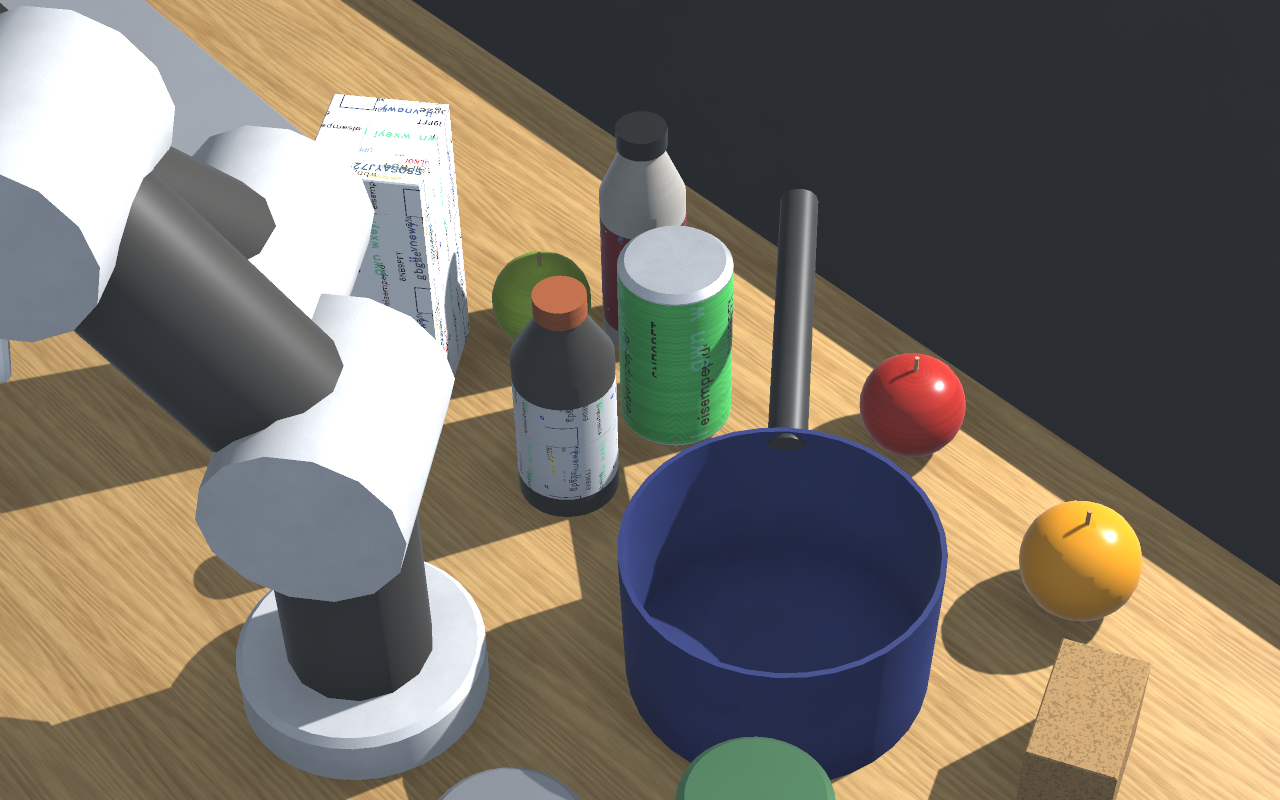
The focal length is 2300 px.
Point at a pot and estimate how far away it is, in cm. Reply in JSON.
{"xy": [782, 570], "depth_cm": 129.1}
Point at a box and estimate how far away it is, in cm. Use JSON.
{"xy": [1084, 725], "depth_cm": 114.1}
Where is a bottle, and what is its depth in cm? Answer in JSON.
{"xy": [565, 403], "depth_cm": 126.1}
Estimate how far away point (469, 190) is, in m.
1.53
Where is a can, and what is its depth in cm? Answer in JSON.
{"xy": [675, 334], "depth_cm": 129.5}
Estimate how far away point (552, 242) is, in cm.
149.5
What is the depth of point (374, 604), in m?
1.14
